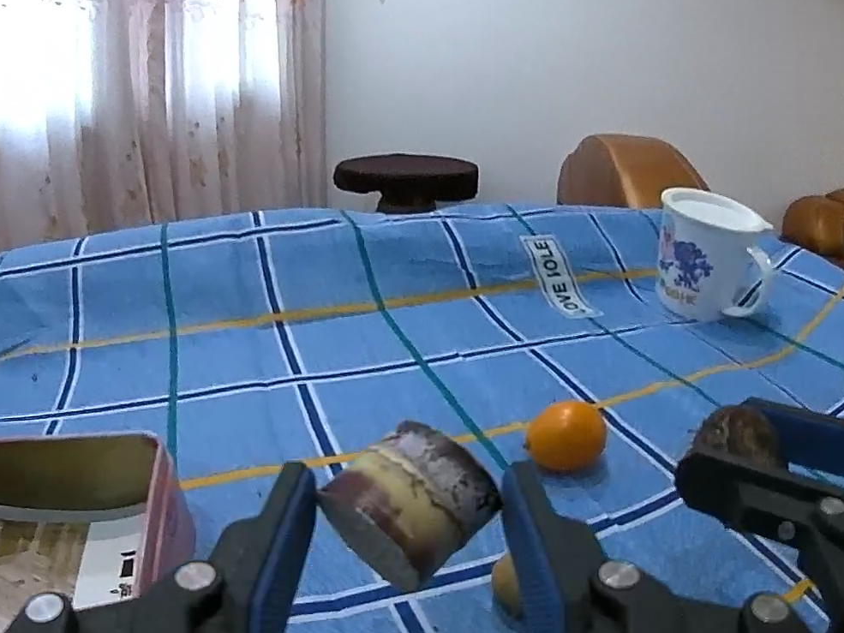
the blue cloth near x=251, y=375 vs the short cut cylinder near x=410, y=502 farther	The blue cloth
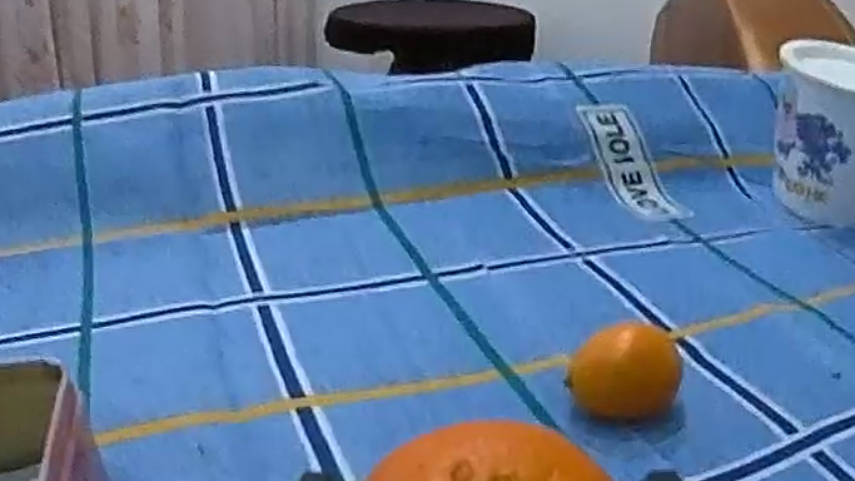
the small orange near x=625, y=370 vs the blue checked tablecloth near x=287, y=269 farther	The blue checked tablecloth
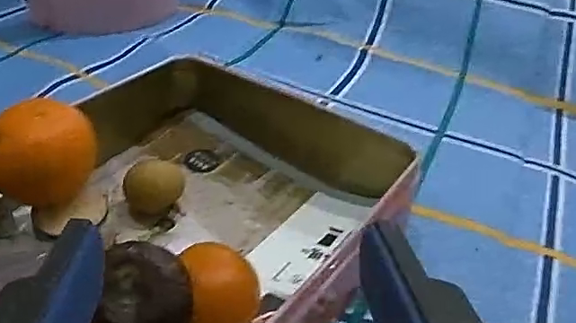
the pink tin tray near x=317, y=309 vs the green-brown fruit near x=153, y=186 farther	The green-brown fruit
